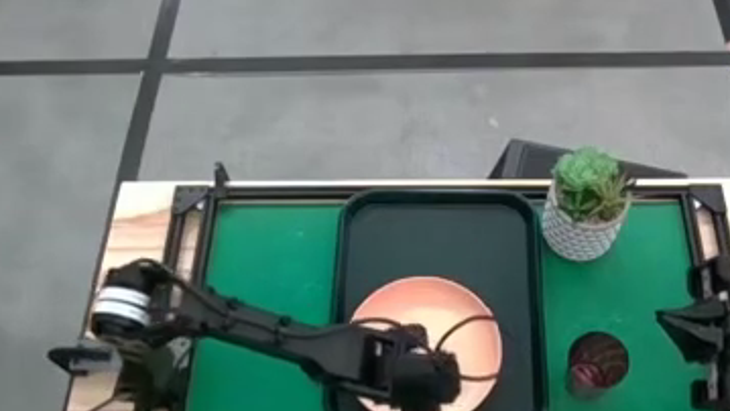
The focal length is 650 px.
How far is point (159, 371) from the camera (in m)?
0.908
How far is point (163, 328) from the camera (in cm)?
68.1
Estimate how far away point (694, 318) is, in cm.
77.3
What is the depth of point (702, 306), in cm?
77.5
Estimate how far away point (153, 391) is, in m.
0.913
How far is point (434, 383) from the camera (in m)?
0.767
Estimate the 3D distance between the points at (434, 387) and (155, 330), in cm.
31.4
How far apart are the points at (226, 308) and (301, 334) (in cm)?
9.0
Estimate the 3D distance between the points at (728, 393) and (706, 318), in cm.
9.5
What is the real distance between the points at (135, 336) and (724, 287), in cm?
68.3
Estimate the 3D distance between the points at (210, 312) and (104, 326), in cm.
11.2
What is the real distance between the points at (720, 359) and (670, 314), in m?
0.080
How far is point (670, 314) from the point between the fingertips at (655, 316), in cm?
1.7
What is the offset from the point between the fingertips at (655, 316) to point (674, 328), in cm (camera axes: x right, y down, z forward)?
2.1, 1.4, -0.3
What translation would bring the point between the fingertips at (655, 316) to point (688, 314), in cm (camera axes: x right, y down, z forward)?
4.0, -0.2, 0.5
